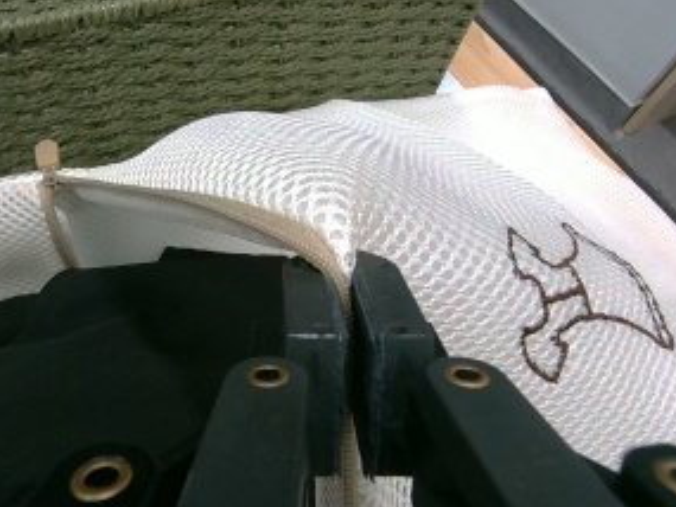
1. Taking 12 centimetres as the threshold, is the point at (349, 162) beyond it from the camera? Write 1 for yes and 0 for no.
1
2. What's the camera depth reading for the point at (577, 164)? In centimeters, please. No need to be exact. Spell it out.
Thirty-eight centimetres.
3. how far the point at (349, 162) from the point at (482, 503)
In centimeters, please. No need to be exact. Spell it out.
Twelve centimetres.
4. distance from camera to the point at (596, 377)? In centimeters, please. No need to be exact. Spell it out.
Seventeen centimetres.
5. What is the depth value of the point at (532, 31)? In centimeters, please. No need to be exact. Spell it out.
One hundred forty-five centimetres.
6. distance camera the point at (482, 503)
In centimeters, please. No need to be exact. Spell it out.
Six centimetres.
